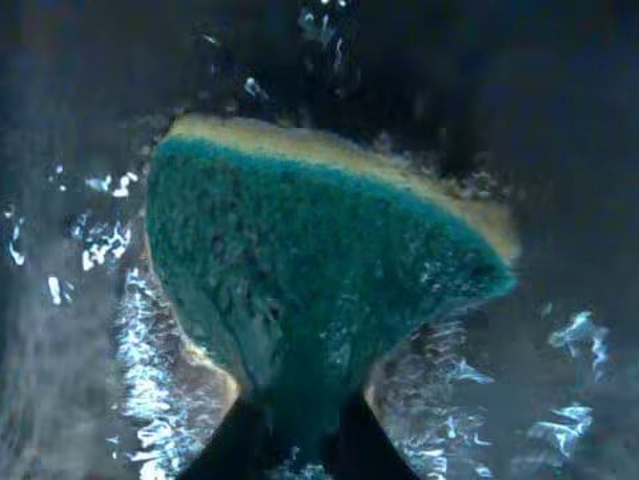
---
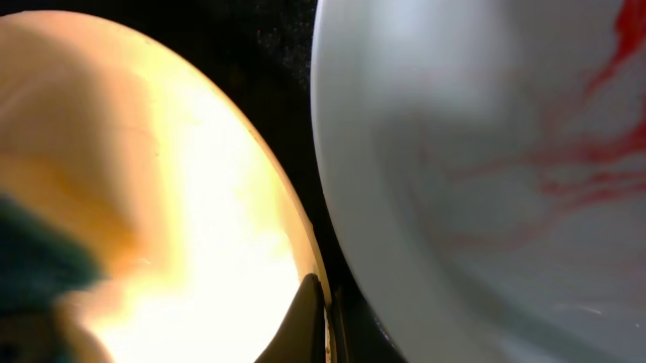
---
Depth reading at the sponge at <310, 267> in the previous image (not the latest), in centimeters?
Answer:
7.4
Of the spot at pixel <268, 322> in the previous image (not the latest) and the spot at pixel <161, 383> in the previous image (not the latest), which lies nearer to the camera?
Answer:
spot at pixel <268, 322> in the previous image (not the latest)
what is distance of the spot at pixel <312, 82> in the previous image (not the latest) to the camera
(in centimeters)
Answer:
7.8
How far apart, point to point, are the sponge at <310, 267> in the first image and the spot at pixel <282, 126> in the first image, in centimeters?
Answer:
2.7
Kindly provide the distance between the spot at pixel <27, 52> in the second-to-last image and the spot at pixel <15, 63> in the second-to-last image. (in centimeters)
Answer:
0.3
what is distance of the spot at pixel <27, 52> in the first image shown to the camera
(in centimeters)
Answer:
7.6
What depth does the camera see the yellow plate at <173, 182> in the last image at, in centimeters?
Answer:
12.0
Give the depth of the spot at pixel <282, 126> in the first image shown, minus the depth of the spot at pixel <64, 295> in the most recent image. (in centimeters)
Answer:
-5.3
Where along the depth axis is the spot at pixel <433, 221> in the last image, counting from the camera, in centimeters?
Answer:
9.7
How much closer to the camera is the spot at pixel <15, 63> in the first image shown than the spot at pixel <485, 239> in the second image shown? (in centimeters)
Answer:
2.0
